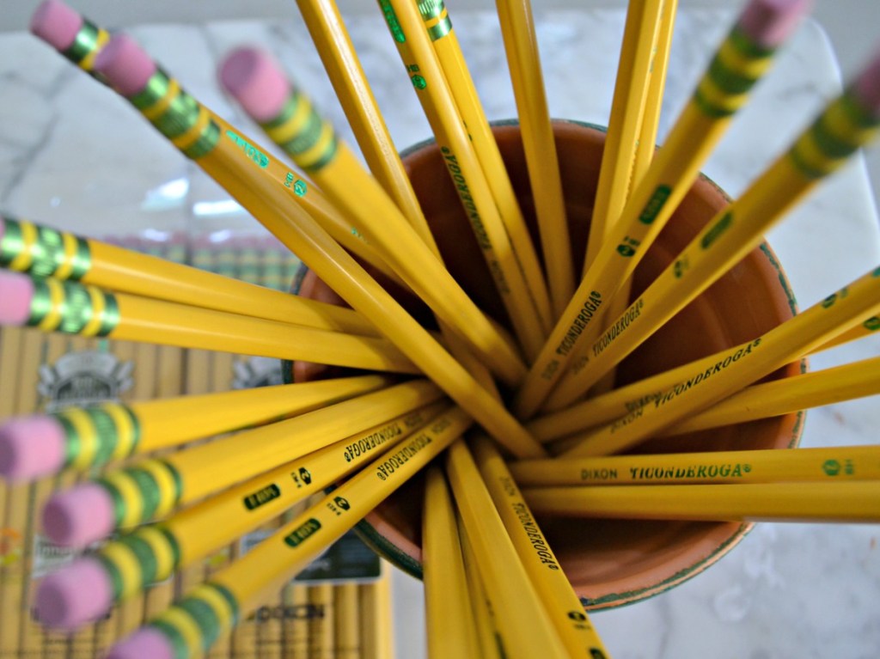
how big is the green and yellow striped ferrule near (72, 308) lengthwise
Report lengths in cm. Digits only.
1.3

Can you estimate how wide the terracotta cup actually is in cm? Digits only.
9.3

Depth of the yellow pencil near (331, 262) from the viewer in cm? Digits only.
21.9

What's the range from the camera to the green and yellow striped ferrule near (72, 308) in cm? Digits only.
17.6

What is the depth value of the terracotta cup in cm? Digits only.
25.5

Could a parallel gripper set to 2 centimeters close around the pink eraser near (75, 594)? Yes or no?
Yes

